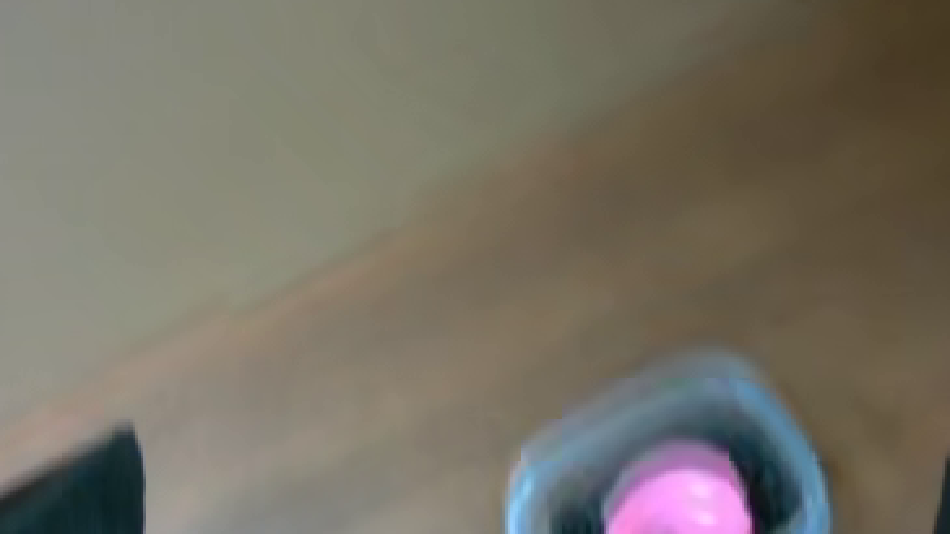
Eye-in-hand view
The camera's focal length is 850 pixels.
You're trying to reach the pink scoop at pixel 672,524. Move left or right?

I'm going with right.

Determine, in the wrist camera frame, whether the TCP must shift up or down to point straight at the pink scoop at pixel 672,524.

Looks like down.

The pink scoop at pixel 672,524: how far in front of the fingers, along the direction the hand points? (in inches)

Something like 10.1 in.

